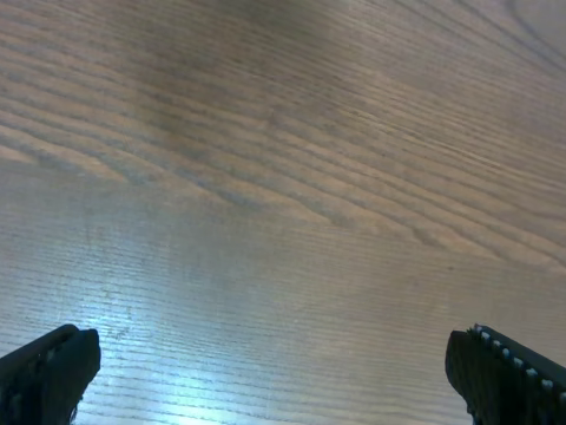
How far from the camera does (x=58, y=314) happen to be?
0.26 metres

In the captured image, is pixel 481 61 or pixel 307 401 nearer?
pixel 307 401

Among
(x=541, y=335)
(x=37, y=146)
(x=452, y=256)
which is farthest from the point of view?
(x=541, y=335)

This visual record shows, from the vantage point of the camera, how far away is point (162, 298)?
11.18 inches

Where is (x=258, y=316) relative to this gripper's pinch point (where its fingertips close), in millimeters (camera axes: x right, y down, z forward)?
(-17, 49, 210)

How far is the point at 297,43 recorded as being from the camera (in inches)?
12.04

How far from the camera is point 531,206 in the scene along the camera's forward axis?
1.246 ft

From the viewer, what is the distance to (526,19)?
1.212 feet

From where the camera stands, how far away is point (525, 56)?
371 mm

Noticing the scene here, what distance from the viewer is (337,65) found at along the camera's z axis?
316mm

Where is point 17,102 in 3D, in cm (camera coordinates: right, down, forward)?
(-17.9, -7.4, 25.2)

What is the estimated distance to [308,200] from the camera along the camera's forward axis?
313mm

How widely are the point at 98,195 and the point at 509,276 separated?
1.236ft

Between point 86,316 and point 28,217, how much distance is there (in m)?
0.08

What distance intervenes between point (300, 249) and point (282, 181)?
5.7 centimetres

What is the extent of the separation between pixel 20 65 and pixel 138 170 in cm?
10.2

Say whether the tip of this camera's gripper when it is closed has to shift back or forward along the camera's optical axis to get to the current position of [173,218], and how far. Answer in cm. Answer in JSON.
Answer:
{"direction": "forward", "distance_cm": 18.9}

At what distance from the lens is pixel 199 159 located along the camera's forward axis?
28.8cm

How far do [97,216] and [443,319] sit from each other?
1.014ft

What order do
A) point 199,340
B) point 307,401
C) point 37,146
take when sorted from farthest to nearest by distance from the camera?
point 307,401 → point 199,340 → point 37,146

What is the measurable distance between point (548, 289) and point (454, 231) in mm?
133

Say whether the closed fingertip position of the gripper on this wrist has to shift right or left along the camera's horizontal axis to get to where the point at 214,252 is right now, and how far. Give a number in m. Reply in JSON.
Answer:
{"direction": "left", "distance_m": 0.050}

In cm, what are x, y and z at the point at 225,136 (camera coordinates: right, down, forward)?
(-4.4, -5.8, 29.2)

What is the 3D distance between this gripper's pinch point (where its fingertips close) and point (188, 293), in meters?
0.21

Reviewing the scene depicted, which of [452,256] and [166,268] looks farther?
[452,256]

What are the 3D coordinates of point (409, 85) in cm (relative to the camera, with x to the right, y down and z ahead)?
(11.1, -11.1, 33.6)
